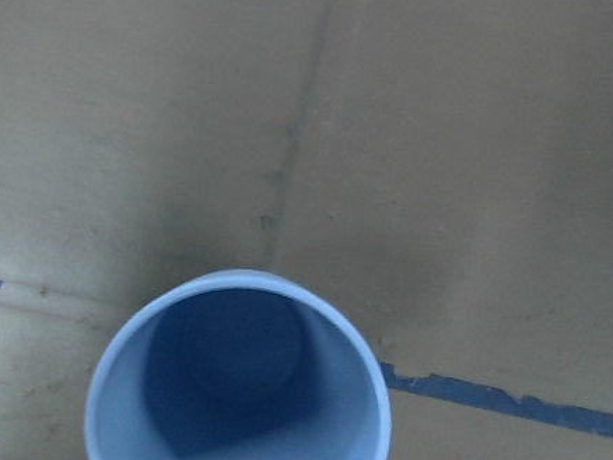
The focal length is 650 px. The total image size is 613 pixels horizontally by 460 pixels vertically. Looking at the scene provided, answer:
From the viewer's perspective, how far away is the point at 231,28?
260mm

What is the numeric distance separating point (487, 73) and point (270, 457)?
0.568ft

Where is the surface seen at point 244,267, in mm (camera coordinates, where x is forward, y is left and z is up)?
(266, 26, -16)

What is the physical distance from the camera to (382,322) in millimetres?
272

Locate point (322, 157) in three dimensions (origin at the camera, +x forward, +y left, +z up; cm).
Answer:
(26.6, -0.6, 3.0)

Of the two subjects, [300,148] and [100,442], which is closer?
[100,442]

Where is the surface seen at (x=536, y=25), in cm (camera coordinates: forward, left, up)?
(26.8, -9.3, 8.3)

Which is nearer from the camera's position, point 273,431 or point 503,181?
point 273,431

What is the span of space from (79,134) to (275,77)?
8.2cm

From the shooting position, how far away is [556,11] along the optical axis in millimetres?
269

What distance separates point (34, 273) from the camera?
26.1cm

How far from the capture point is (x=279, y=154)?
0.868ft

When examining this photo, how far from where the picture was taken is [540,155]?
10.71 inches

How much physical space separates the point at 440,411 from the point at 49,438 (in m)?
0.17

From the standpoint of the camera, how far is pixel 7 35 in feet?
0.83

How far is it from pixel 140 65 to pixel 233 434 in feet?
0.49

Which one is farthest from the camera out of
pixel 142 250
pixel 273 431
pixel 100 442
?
pixel 142 250

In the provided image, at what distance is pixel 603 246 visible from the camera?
0.28 meters

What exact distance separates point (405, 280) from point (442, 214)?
0.03 m

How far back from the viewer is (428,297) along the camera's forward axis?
273 millimetres

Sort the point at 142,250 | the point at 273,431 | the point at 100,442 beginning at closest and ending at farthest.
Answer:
the point at 100,442, the point at 273,431, the point at 142,250
